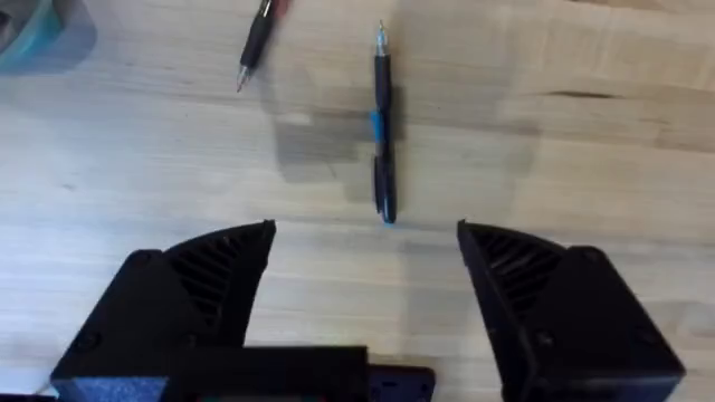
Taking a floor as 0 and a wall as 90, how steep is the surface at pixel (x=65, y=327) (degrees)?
0
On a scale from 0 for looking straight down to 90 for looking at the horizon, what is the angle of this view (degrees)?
27
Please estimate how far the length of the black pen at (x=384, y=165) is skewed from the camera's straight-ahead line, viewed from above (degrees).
0
